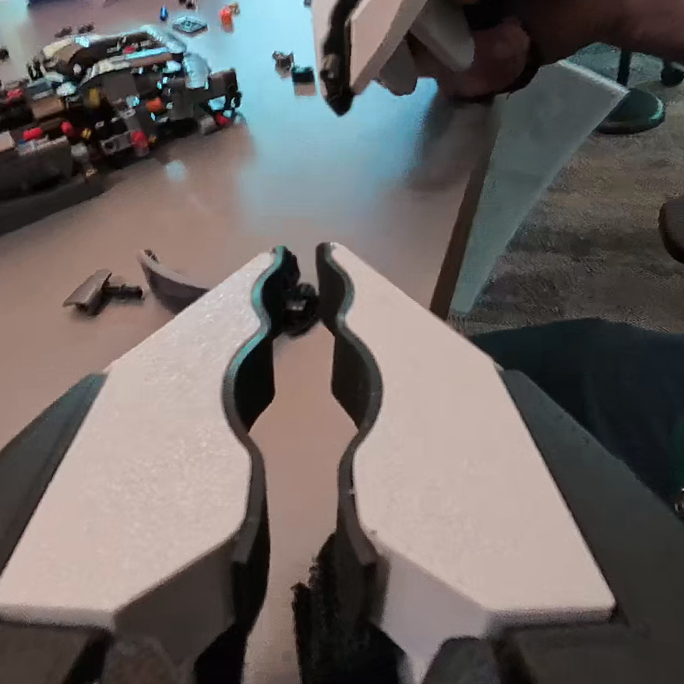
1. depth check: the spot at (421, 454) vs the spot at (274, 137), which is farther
the spot at (274, 137)
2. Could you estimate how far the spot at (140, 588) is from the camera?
65 mm
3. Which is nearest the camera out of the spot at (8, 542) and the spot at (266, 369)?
the spot at (8, 542)
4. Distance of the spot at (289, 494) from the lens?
185 mm
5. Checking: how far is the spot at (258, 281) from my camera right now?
117 mm
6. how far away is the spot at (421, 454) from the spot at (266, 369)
34 mm
